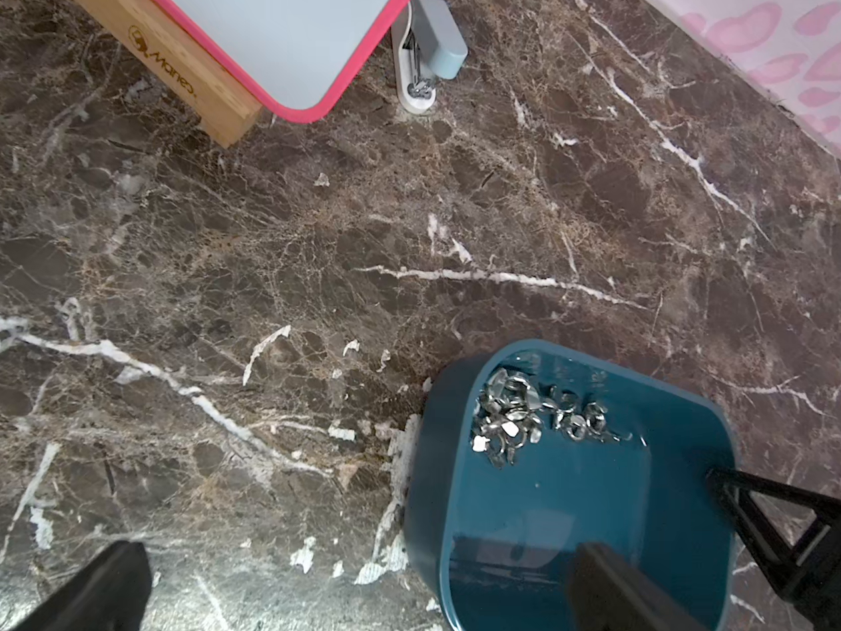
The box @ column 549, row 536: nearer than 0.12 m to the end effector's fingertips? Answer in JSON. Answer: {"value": false}
